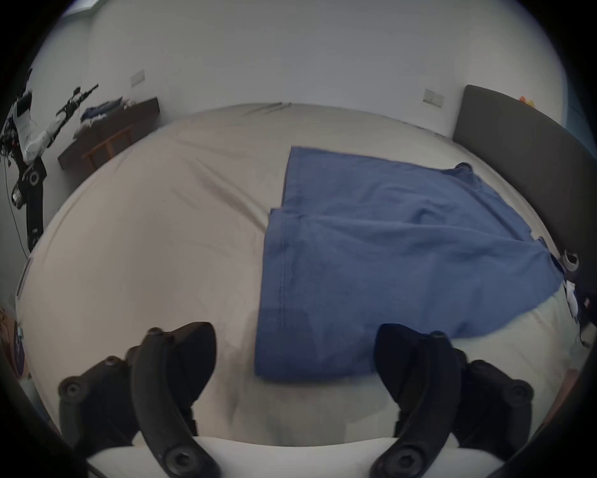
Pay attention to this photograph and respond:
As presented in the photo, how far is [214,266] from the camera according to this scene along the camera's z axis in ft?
0.53

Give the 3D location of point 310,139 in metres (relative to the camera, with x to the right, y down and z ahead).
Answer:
(0.030, -0.247, 0.412)

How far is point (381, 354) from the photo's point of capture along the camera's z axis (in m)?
0.08

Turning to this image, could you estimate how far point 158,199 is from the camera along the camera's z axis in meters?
0.24

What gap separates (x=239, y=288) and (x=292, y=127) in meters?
0.53

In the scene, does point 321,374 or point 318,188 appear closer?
point 321,374

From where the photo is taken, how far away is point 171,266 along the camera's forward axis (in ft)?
0.52

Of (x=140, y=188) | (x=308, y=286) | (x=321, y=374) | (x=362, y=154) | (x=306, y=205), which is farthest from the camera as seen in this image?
(x=362, y=154)

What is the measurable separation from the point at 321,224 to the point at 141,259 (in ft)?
0.70

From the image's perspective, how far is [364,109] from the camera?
3.092 ft

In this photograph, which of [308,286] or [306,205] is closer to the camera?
[308,286]

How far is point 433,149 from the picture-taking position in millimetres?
506

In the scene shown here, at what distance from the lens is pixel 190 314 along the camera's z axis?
12.8 cm

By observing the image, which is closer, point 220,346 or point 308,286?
point 220,346

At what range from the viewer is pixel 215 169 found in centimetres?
29.7

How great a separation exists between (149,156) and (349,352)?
663mm

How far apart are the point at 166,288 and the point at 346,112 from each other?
1041 mm

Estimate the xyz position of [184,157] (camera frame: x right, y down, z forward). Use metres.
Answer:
(-0.273, -0.198, 0.355)

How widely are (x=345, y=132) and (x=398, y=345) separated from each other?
1.877 ft

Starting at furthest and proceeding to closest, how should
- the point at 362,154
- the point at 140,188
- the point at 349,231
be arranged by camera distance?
the point at 362,154, the point at 140,188, the point at 349,231

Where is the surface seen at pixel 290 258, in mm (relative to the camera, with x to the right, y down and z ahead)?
(-8, 18, 167)

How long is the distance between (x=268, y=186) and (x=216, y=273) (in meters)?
0.15

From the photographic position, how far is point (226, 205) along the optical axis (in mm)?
224
